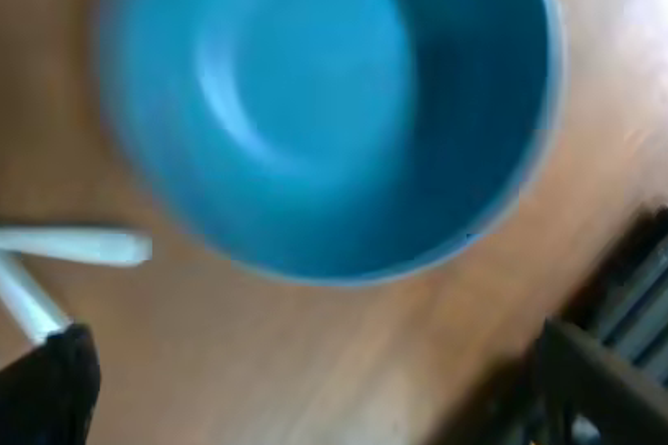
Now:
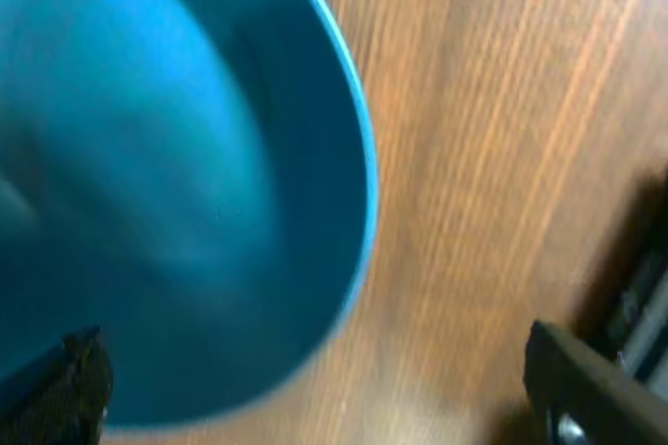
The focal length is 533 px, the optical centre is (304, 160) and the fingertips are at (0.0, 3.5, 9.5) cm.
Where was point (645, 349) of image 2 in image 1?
[618, 319]
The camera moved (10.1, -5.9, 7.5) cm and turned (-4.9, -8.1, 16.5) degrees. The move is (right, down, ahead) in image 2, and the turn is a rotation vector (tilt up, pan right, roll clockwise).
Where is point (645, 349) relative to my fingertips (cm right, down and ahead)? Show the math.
Same point in image 1: (618, 319)
Lens distortion: small
Corrected for the turn = (618, 319) rotated by (4.9, 8.1, -16.5) degrees = (753, 170)
Shift in y = 170 - 349 = -179 px
Pixels from centre = 170 - 160 = 10 px
Depth = (focal length * move down - pixels from centre * move ahead) / shift = (533 * (-5.9) - 10 * 7.5) / (-179) = (-3144.7 - 75) / (-179) = -3219.7 / (-179) = 18.0 cm
Right of the camera ≈ 11.7 cm
Down from the camera ≈ 6.5 cm
From the fingertips = (right, down, depth) - fingertips = (11.7, 6.5, 18.0) - (0.0, 3.5, 9.5) = (11.7, 3.0, 8.5) cm
If I closed now, would that point be between the fingertips? no
